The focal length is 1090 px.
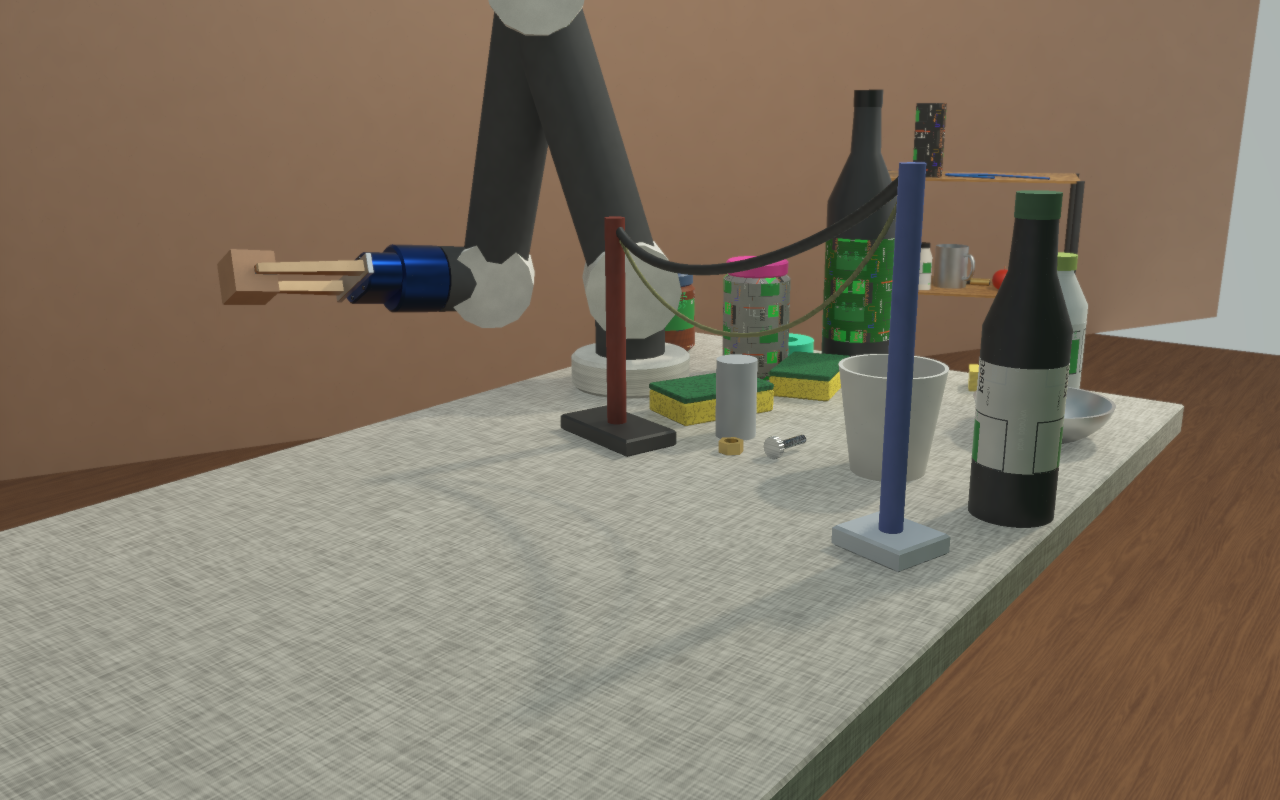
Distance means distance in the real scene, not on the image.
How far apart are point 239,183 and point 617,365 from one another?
286.2 centimetres

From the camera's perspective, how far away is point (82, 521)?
79.0 centimetres

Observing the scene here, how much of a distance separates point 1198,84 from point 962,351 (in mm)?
1800

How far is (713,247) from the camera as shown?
4265mm

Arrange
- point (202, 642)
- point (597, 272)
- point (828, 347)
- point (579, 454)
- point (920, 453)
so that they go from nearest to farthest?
point (202, 642) < point (920, 453) < point (579, 454) < point (597, 272) < point (828, 347)

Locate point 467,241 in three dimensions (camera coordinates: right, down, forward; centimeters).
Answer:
(-19.2, -17.6, 121.2)

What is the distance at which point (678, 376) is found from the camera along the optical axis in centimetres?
112.1

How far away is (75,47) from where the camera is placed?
316.2cm

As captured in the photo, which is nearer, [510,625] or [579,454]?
[510,625]

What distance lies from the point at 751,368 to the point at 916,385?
169mm

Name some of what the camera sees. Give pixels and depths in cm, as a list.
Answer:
- sponge (807, 376): 109.0 cm
- bottle (1023, 376): 74.1 cm

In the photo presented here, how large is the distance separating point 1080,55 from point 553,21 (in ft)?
14.852

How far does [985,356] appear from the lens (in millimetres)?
760

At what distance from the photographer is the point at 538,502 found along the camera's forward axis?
823 millimetres

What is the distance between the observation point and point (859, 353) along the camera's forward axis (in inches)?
46.11

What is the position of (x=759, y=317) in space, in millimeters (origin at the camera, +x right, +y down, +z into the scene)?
(126, -87, 1148)

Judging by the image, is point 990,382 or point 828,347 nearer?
point 990,382

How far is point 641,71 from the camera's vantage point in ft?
12.984
